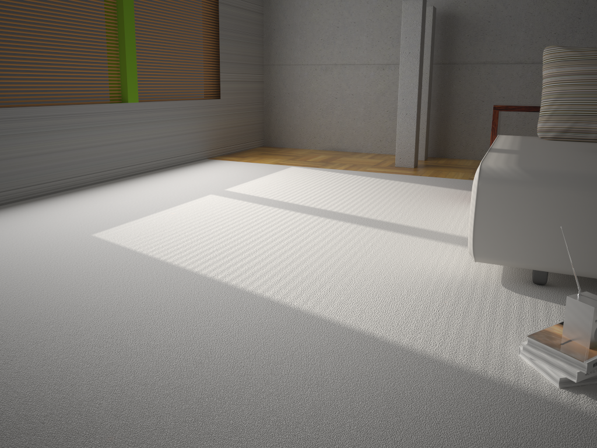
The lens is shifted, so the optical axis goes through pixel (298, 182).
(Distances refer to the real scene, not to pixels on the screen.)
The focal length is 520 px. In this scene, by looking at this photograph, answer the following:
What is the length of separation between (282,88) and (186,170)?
7.37 ft

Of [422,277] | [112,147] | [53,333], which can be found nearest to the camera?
[53,333]

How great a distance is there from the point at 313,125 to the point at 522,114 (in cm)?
250

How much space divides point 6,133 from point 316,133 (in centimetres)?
391

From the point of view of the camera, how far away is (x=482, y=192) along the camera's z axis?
218 cm

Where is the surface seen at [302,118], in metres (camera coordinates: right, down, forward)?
(0.05, -0.84, 6.78)

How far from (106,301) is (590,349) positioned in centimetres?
169

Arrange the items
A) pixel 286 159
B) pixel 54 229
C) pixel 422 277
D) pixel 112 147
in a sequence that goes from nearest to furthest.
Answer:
pixel 422 277
pixel 54 229
pixel 112 147
pixel 286 159

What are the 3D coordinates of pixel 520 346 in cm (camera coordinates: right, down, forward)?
(71, 52, 165)

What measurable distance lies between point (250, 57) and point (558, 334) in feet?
18.2

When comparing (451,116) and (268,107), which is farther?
(268,107)

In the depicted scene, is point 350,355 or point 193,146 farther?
point 193,146

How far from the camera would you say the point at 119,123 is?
4.53 metres

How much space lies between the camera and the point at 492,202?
85.5 inches

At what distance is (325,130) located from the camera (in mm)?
6685

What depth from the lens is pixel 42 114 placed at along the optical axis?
3.81 m

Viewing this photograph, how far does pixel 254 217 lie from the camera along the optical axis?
131 inches

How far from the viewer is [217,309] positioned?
197cm

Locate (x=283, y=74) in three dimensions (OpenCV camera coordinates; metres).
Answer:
(-0.20, -1.42, 6.79)

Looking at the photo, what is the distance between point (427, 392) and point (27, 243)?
2237 mm

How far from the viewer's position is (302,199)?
3.84m

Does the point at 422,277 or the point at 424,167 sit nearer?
the point at 422,277

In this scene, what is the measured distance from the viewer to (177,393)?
4.70ft
